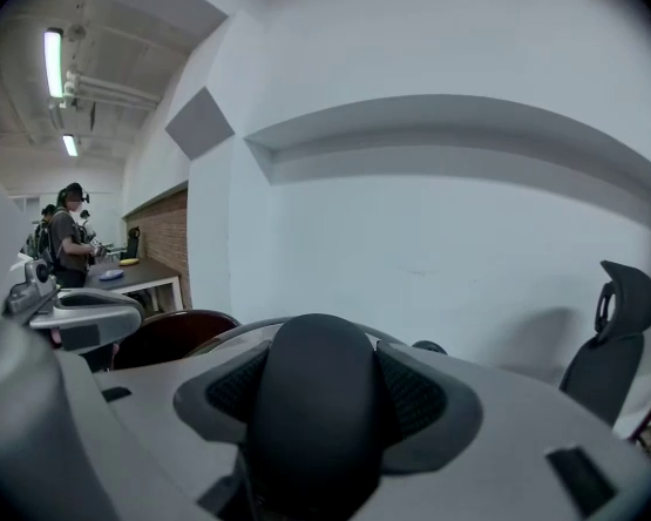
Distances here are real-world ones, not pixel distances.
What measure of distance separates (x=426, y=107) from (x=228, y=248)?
0.706m

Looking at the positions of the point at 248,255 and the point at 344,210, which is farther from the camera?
the point at 248,255

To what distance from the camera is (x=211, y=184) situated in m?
0.575

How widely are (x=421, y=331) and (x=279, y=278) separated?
565 mm

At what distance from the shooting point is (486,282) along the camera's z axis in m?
0.394

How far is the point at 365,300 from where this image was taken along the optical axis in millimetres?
570

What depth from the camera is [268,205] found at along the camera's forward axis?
0.685 metres

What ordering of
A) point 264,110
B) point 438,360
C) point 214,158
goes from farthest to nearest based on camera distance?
point 214,158
point 264,110
point 438,360

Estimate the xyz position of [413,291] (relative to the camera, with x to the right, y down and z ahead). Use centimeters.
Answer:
(26.4, 9.4, 49.5)

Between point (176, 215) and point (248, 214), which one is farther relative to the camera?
point (176, 215)

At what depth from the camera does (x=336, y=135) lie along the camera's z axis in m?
0.517

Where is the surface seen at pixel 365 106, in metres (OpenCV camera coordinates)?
(0.099, -0.382, 0.347)

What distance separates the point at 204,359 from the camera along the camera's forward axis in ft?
0.225

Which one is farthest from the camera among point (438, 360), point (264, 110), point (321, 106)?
point (264, 110)

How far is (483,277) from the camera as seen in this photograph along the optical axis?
0.396 meters

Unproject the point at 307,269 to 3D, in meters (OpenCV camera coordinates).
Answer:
(-0.066, 0.033, 0.655)

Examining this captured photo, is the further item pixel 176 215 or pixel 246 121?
pixel 176 215

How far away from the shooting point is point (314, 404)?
75mm

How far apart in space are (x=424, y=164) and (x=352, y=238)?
1.015ft

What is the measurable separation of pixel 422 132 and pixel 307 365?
607mm

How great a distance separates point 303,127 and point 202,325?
23.62 inches

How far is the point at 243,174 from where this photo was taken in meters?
0.554

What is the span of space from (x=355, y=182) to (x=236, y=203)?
40.9 centimetres
